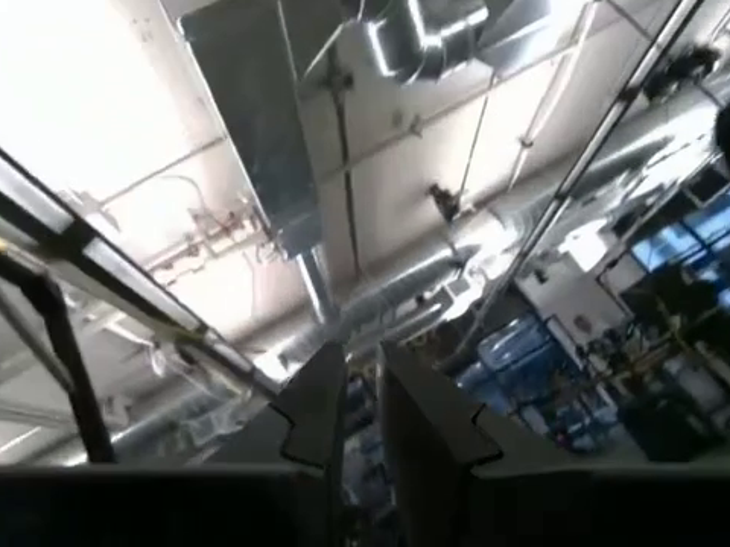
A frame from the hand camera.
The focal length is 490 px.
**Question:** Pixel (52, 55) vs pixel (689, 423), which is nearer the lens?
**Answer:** Pixel (52, 55)

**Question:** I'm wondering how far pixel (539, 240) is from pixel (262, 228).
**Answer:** 346 cm

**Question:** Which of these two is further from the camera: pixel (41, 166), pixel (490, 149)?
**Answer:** Pixel (490, 149)

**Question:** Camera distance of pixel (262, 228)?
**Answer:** 339 cm

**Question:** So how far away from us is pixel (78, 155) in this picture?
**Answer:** 224 cm

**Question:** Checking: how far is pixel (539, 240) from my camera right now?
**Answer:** 564 cm

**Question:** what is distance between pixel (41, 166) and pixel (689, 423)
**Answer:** 530 cm

